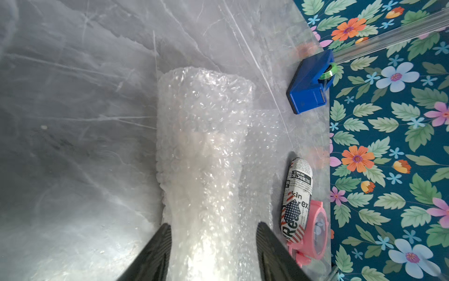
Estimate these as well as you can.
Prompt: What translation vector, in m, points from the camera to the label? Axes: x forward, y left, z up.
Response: (0.319, -0.166, -0.079)

